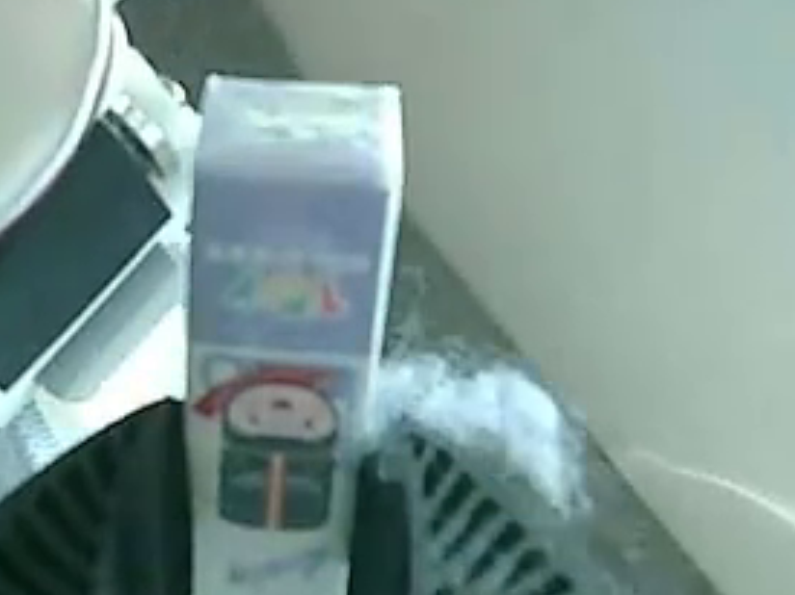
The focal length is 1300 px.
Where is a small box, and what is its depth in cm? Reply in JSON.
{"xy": [287, 374], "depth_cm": 11.3}
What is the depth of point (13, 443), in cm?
40.9
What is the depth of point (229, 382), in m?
0.114
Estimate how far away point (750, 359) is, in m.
0.525
